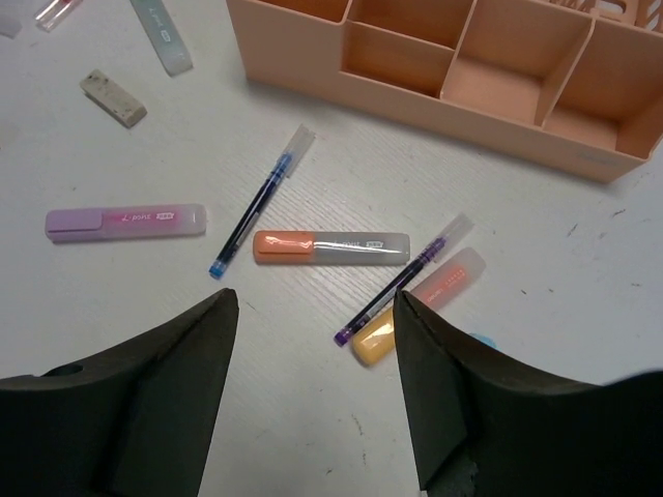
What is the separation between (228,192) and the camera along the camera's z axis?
1.064ft

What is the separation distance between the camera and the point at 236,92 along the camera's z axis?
34.6 centimetres

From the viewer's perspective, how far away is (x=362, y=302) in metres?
0.31

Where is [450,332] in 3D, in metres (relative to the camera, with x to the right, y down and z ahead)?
(0.030, 0.020, 0.103)

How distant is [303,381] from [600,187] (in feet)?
0.95

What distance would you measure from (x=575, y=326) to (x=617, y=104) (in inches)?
7.26

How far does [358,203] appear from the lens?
1.070 ft

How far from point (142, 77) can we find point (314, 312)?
25.1 cm

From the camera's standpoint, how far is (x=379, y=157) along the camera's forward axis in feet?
1.10

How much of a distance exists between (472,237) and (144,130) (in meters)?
0.28

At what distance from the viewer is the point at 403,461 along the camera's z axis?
11.10 inches

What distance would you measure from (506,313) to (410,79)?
0.20 metres

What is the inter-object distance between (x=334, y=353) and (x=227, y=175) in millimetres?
164

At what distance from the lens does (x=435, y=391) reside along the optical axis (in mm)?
95

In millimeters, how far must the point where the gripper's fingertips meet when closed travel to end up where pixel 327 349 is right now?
158

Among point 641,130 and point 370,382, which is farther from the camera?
point 641,130

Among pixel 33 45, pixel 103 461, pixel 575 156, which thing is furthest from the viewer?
pixel 33 45

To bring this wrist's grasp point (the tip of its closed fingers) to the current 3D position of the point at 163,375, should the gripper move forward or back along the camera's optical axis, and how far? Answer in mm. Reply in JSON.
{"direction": "back", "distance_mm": 63}

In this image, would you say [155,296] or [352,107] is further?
[352,107]

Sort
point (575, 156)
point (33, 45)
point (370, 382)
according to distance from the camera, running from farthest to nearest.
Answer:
point (33, 45) > point (575, 156) > point (370, 382)

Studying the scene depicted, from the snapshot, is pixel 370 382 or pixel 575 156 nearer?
pixel 370 382

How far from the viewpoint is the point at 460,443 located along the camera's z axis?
0.08m

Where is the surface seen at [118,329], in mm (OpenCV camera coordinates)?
(-157, 55, 296)

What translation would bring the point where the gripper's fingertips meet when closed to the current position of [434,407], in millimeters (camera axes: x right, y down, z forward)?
(30, 19, -55)

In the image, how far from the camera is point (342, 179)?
330 millimetres

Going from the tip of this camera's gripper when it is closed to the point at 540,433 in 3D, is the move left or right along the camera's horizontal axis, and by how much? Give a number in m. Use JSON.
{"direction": "right", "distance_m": 0.032}

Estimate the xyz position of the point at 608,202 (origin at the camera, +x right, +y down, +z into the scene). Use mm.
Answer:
(230, -43, 334)
